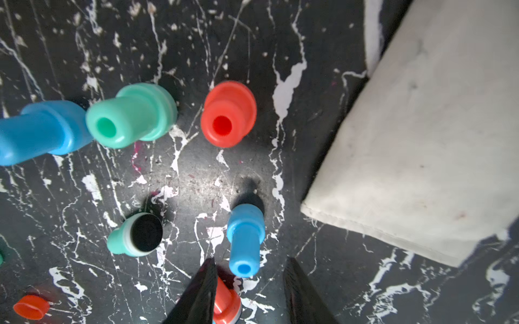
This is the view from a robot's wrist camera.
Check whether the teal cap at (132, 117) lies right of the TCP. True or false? False.
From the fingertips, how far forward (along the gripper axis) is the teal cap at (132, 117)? Around 11 mm to go.
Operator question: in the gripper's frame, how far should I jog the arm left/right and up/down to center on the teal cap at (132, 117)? It's 49 mm left and 71 mm up in the gripper's frame.
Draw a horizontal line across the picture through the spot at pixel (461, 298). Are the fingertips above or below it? In the picture, the fingertips are above the spot at pixel (461, 298).
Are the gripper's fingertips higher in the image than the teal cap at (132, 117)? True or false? False.
